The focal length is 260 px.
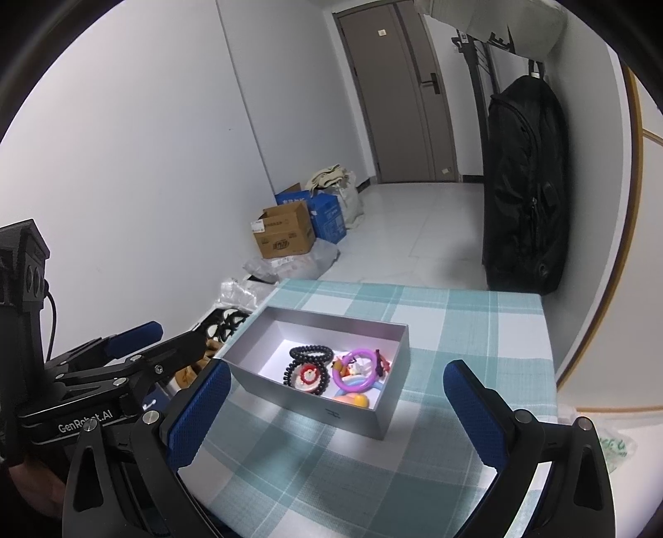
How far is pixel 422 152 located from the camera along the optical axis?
6.883 ft

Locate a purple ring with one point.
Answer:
(357, 370)

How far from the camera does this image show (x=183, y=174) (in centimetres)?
88.7

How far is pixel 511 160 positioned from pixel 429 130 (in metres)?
2.125

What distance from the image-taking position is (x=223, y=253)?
1153 mm

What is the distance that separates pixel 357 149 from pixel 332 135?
466 millimetres

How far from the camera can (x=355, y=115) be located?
82.04 inches

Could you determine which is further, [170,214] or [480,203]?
[480,203]

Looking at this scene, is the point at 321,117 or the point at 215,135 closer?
the point at 215,135

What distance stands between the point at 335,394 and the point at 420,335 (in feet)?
0.416

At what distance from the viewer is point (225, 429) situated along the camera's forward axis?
9.47 inches

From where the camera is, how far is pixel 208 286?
1.095m

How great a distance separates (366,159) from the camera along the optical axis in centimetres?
236.8

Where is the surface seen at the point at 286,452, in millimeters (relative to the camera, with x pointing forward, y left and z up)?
(210, 52, -164)

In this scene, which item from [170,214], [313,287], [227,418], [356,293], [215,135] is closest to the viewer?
[227,418]

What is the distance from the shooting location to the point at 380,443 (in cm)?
20.1

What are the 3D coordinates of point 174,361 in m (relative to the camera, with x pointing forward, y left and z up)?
(0.115, 0.090, -0.041)

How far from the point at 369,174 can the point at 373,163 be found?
0.130 metres
